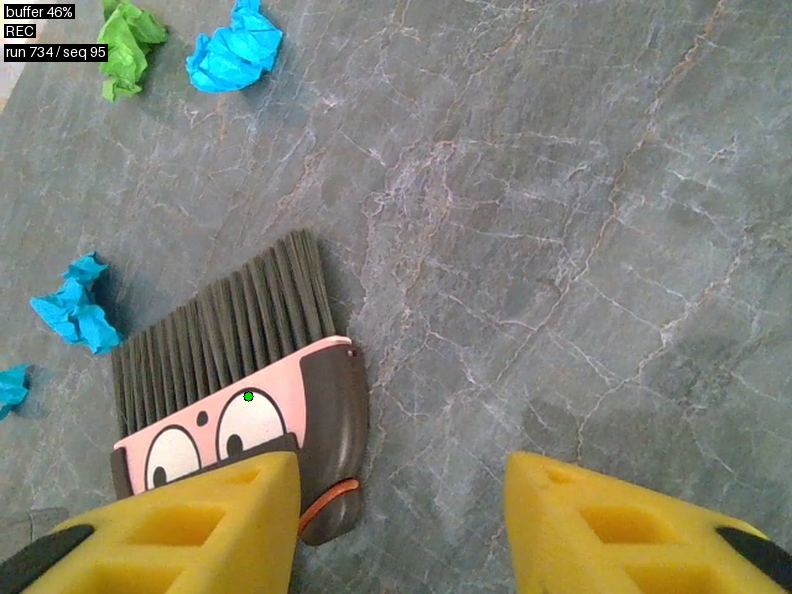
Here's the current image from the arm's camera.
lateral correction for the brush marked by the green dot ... 6.3 cm left
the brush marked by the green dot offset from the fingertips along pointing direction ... 9.1 cm
